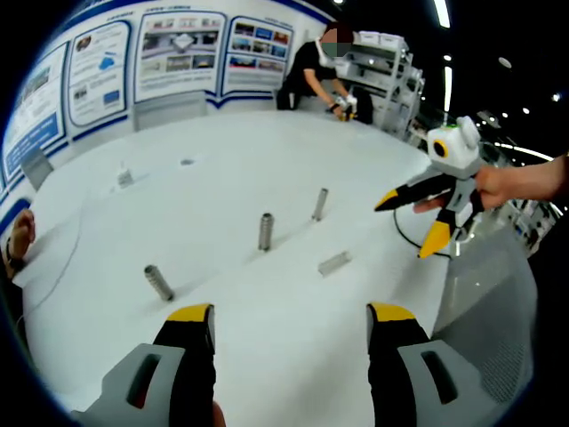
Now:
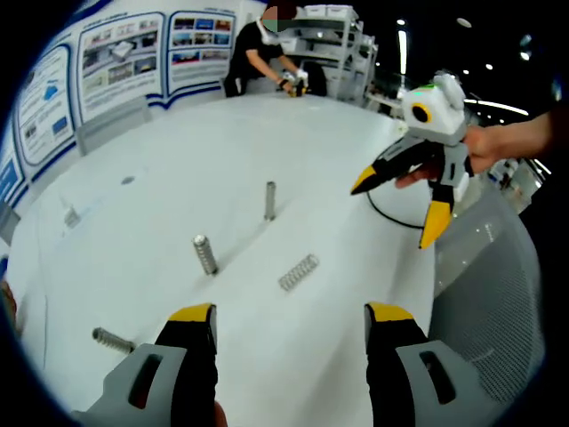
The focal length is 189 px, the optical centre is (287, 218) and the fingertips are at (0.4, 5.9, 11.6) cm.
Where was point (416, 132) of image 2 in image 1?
[436, 166]
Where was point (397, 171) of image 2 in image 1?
[416, 197]
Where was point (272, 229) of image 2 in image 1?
[317, 227]
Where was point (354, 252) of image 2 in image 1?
[377, 257]
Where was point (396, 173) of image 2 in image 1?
[414, 199]
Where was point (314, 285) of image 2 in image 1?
[345, 276]
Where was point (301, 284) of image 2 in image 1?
[335, 273]
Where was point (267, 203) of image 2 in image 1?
[317, 205]
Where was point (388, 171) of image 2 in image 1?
[408, 196]
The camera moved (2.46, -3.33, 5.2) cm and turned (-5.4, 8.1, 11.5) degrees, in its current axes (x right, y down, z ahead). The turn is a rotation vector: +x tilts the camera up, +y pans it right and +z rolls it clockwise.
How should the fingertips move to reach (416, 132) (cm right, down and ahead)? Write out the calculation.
Match in image 1: (436, 166)
Lens distortion: too large to triangulate
Depth by eye ≈ 18.1 cm
Right of the camera ≈ 16.3 cm
Down from the camera ≈ -10.8 cm
Offset = (right, down, depth) - fingertips = (16.3, -10.8, 18.1) - (0.4, 5.9, 11.6) = (15.9, -16.7, 6.5) cm
Is that point where the fingertips would close? no
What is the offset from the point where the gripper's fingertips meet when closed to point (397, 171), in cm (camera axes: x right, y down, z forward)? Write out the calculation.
Match in image 1: (416, 197)
Lens distortion: too large to triangulate
Depth by eye ≈ 21.7 cm
Right of the camera ≈ 14.7 cm
Down from the camera ≈ -6.3 cm
Offset = (right, down, depth) - fingertips = (14.7, -6.3, 21.7) - (0.4, 5.9, 11.6) = (14.3, -12.2, 10.1) cm
Is that point where the fingertips would close? no
